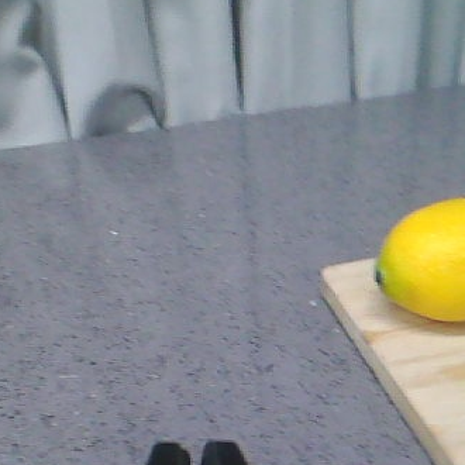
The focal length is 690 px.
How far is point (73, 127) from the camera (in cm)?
70.4
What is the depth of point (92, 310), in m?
0.462
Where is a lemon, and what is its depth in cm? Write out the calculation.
Location: (455, 259)
Endpoints: (455, 199), (455, 320)
Size in pixels = 320 - 199 = 121 px
Real size ≈ 6.5 cm
Distance = focal length * real size / size in pixels = 690 * 6.5 / 121 = 37.1 cm
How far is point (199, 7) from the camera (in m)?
0.661
